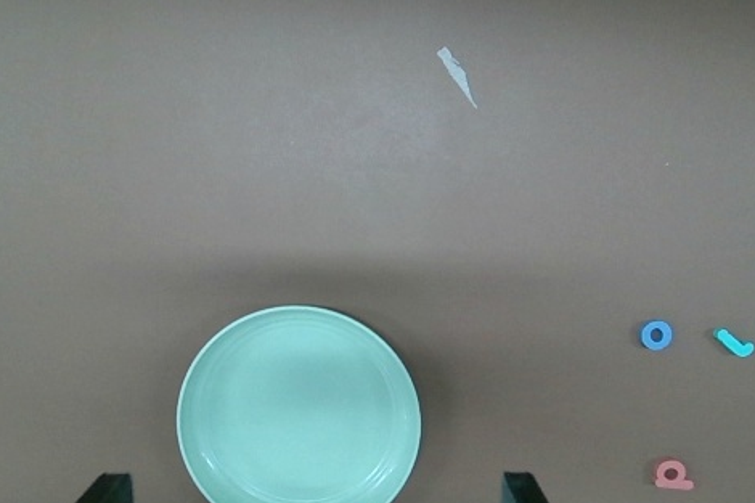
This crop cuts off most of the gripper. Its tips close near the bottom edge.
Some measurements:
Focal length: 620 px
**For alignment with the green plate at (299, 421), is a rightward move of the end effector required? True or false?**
false

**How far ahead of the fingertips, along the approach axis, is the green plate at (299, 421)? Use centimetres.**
35.0 centimetres

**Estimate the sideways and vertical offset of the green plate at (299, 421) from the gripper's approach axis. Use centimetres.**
left by 4.0 centimetres / down by 11.2 centimetres

